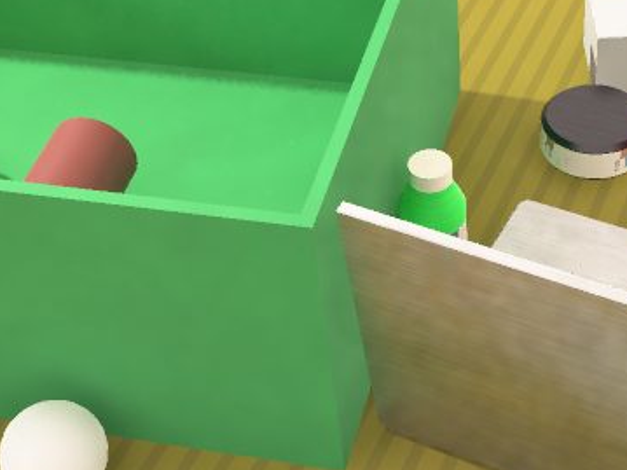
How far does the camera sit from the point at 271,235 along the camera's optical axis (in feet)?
2.47

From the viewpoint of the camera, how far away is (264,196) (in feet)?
3.56

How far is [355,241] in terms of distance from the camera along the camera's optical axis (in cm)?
75.9

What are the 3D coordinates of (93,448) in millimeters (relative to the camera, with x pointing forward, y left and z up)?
(868, 136, -132)

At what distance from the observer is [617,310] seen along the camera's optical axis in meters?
0.68

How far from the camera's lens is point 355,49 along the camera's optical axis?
1.15 m

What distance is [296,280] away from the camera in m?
0.77

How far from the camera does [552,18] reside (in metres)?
1.22

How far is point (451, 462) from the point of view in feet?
2.92

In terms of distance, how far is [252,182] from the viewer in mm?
1097
